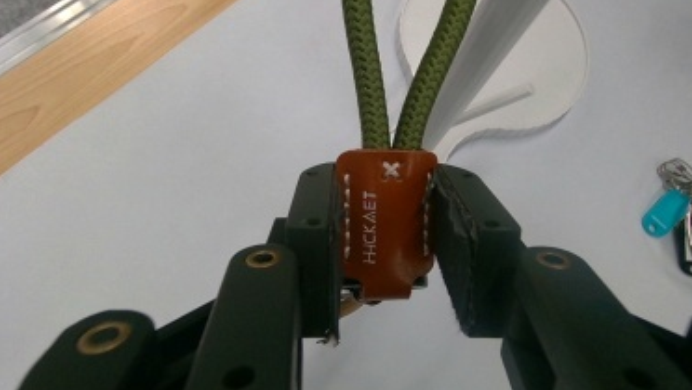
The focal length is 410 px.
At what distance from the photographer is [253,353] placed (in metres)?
0.054

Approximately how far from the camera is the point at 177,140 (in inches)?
11.97

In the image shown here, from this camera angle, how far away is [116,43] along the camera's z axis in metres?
0.346

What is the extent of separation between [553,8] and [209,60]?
11.80 inches

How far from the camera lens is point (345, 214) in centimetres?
10.2

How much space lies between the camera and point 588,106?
347mm

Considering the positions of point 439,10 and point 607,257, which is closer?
point 607,257

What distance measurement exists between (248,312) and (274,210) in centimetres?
23.7

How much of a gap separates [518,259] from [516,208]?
0.850ft

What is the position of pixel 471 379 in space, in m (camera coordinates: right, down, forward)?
(0.088, 0.130, 0.277)

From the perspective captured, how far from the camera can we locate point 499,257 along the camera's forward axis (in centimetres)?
7.7

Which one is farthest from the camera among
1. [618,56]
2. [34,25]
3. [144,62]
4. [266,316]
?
[34,25]

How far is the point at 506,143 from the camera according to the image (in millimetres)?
329

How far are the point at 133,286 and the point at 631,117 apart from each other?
1.391ft

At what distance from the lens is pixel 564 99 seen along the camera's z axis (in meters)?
0.330

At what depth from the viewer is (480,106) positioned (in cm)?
22.6

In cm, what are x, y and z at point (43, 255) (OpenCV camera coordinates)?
(-20.1, 4.0, 27.4)

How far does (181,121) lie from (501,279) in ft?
0.939

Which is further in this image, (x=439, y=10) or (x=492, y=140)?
(x=439, y=10)

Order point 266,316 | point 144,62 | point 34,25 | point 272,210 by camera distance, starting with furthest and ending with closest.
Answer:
point 34,25 → point 144,62 → point 272,210 → point 266,316

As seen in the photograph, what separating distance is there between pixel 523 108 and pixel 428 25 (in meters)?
0.107

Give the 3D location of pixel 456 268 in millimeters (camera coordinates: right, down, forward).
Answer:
(24, 16, 86)

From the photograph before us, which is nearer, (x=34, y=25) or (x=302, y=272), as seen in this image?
(x=302, y=272)
